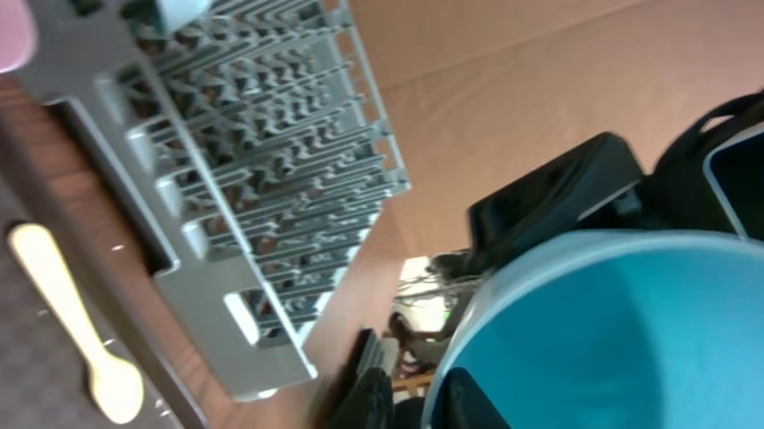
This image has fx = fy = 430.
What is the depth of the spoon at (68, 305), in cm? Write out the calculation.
True span ≈ 16.0 cm
Edges: (19, 224), (134, 415)
Span in the image = √((134 − 19)² + (415 − 224)²) = 223 px
Depth = focal length × true span ÷ span in the image = 430 × 16.0 ÷ 223 = 30.9 cm
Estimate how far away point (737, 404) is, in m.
0.111
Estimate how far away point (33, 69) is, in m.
0.295
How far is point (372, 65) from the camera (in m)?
0.855
